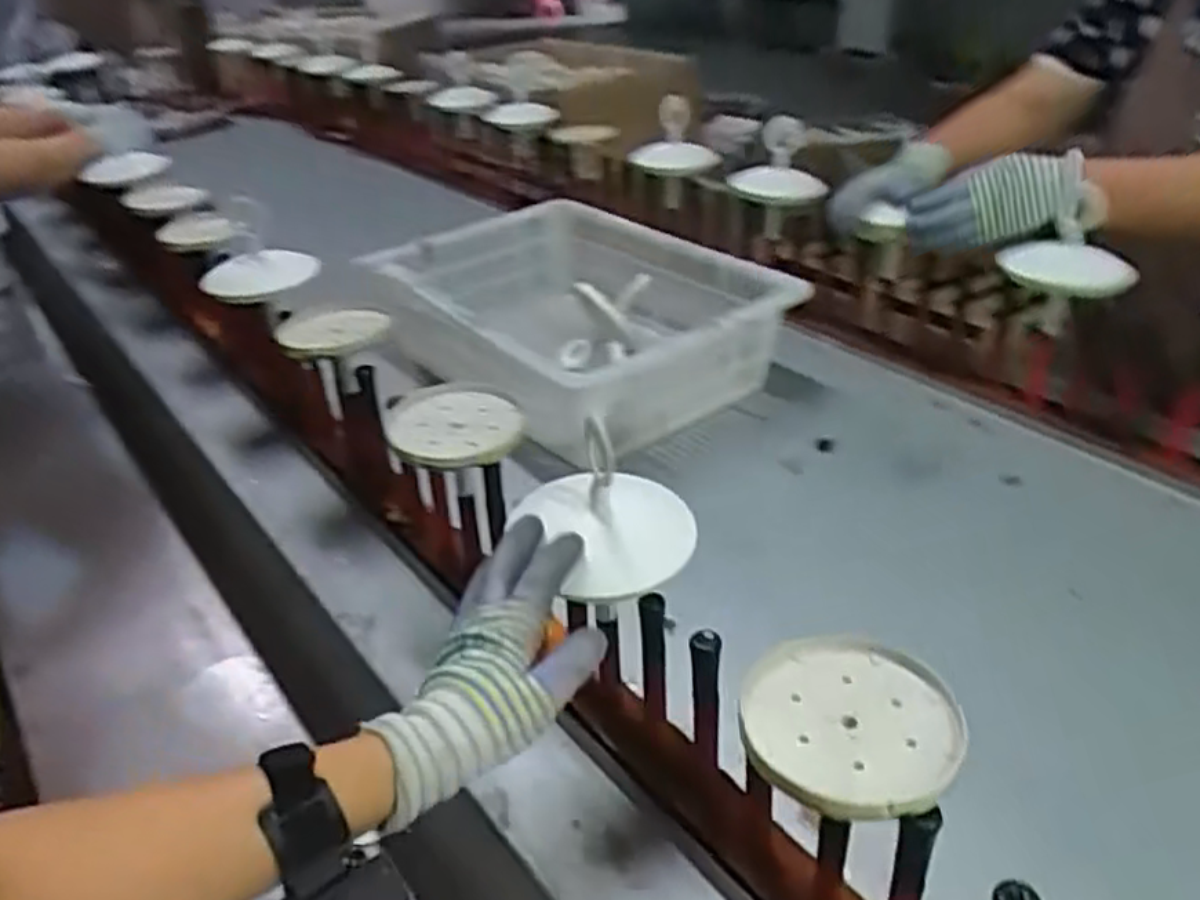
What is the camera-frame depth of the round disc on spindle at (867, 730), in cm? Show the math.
Edge pixels: (740, 730), (968, 730)
Physical span across the line of sight ≈ 11.9 cm
Span in the image = 968 - 740 = 228 px
Focal length ≈ 920 px
Depth = focal length * physical span / span in the image = 920 * 11.9 / 228 = 48.0 cm
